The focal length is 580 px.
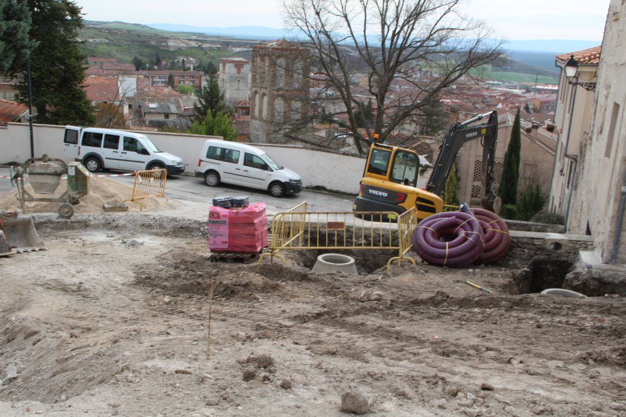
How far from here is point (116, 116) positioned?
1687 inches

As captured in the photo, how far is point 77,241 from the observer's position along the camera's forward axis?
12.5 metres

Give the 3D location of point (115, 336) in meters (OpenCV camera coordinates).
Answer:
(-2.55, 1.65, 7.46)

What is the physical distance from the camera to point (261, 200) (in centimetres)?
2122

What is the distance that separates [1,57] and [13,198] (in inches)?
253

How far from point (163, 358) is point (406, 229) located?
6.71m

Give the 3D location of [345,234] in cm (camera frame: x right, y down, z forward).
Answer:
(68, 54, 1230)

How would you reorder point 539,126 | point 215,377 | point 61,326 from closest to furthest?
point 215,377, point 61,326, point 539,126

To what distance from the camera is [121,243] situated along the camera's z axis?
12391 mm

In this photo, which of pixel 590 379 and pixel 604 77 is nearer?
pixel 590 379

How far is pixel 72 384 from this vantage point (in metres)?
6.31

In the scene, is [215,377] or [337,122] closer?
[215,377]

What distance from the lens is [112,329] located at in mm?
7871

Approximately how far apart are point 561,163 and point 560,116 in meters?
2.91

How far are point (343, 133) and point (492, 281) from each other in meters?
20.8

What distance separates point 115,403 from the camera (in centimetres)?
549

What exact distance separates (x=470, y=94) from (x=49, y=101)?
2193cm

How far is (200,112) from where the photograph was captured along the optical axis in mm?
59469

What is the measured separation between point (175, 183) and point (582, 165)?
14386 millimetres

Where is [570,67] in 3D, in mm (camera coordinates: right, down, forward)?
(7123, -3894, 16016)

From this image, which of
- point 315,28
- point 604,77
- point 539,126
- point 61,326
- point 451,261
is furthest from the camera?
point 539,126

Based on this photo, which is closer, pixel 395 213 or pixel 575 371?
pixel 575 371

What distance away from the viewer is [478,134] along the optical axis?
1530 cm
